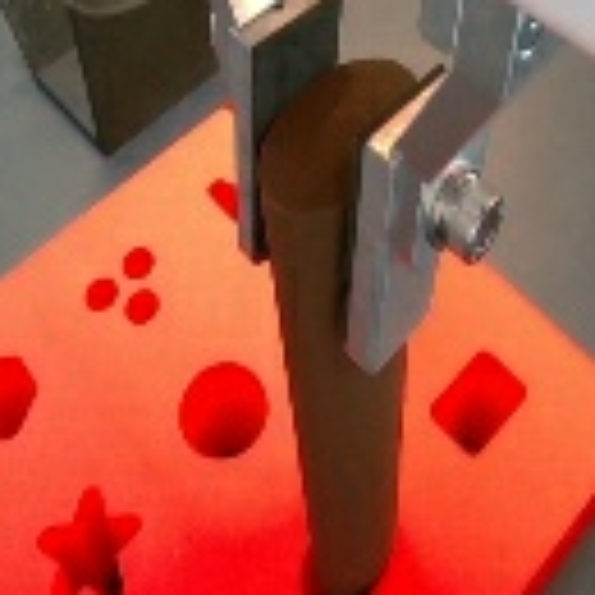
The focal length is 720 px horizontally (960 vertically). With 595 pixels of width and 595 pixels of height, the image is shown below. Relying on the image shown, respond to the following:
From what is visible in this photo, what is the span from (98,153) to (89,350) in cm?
16.6

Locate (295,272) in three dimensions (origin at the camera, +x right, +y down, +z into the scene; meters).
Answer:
(0.000, -0.003, 0.136)

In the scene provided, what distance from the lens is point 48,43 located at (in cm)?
47.6

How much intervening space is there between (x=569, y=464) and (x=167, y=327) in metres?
0.17

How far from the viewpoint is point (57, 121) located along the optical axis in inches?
18.05

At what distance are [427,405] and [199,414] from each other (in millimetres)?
95

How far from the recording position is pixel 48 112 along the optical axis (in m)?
0.46

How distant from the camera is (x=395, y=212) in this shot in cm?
11.5

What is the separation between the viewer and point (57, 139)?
449 mm

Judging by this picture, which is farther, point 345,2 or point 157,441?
point 345,2

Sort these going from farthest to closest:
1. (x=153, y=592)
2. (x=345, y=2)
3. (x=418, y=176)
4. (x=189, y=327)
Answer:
1. (x=345, y=2)
2. (x=189, y=327)
3. (x=153, y=592)
4. (x=418, y=176)

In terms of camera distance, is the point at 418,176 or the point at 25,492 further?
the point at 25,492

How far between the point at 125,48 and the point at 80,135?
58 millimetres

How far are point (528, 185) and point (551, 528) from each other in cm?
19.9

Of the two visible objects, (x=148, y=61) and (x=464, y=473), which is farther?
(x=148, y=61)

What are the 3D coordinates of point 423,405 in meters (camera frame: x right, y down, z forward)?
(0.050, 0.032, 0.283)

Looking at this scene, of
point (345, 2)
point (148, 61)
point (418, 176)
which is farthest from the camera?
point (345, 2)

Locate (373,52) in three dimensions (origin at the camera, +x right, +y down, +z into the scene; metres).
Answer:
(0.049, -0.118, 0.483)

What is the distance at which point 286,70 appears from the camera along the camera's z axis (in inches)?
5.40

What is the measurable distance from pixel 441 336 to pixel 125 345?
132 millimetres

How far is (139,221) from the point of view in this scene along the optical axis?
1.108 feet

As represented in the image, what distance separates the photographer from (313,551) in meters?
0.25

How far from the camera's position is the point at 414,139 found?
11.2 centimetres
